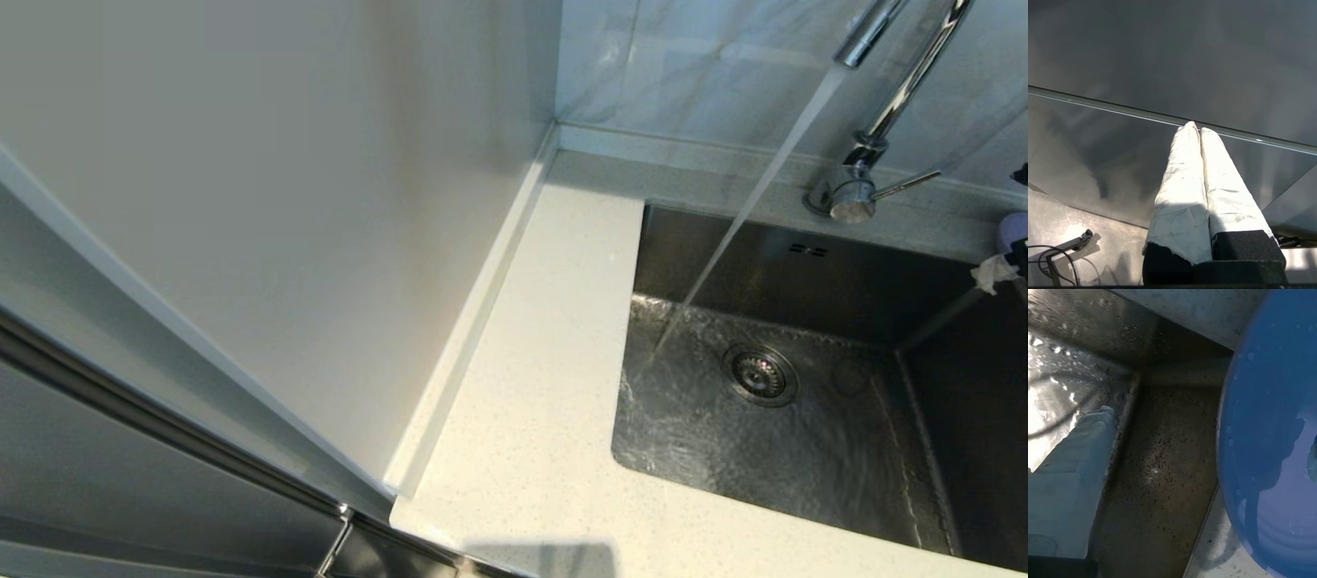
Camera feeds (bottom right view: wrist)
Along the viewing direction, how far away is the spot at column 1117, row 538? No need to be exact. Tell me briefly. It's 0.32 metres away.
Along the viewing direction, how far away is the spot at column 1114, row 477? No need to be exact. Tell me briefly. It's 0.38 metres away.
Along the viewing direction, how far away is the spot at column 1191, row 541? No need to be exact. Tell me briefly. It's 0.19 metres away.
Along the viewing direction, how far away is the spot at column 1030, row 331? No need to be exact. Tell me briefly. It's 0.32 metres away.
